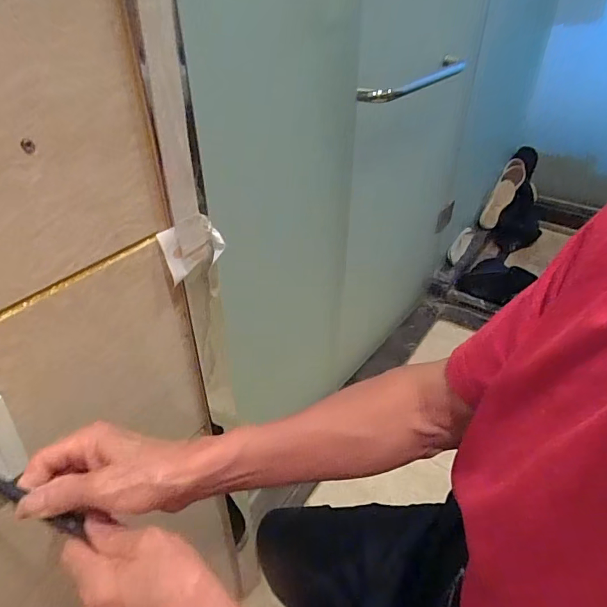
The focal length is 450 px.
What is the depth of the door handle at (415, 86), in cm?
86.0
